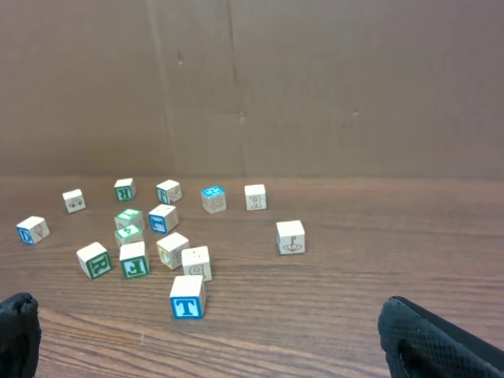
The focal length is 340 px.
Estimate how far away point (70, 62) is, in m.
0.664
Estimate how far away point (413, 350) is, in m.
0.080
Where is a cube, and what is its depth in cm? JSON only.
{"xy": [186, 295], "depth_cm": 33.1}
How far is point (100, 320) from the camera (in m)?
0.354
